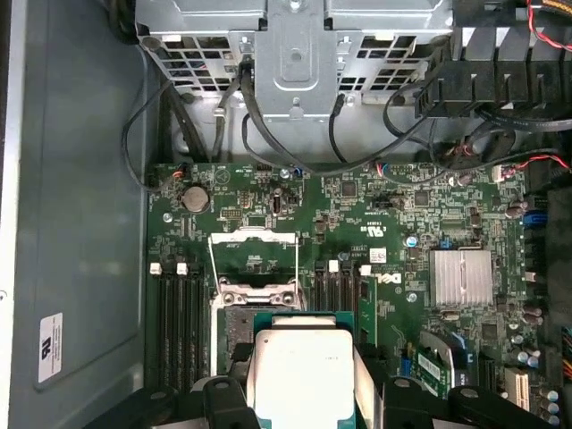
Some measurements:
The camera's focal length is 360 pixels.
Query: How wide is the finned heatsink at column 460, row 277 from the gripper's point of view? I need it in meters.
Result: 0.046
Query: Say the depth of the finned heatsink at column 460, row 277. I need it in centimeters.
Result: 27.0
